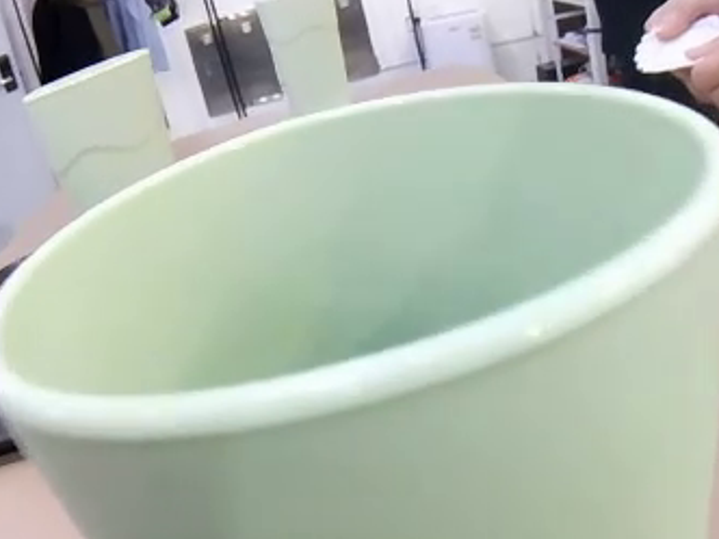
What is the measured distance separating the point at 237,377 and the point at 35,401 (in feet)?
0.174

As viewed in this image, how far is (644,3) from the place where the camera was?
2051mm

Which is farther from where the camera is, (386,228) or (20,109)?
(20,109)

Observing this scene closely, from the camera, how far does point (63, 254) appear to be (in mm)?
93

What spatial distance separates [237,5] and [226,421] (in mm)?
4330

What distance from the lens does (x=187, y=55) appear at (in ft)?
13.516

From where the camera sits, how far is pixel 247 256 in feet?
0.375

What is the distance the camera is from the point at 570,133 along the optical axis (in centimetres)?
10.0

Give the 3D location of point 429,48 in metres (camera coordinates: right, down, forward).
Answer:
(0.350, -1.185, 4.088)

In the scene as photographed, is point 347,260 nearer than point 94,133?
Yes

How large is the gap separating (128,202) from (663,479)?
7.5 cm

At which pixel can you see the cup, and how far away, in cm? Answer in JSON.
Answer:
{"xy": [390, 468], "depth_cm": 5.5}

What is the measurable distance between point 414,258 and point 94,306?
48mm

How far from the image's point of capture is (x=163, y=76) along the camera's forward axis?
4.142 meters

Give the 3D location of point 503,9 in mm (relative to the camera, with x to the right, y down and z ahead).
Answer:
(767, -1476, 4218)

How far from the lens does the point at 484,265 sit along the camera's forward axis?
0.115 m

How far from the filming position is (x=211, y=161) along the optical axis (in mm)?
110

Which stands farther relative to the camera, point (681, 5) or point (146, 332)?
point (681, 5)
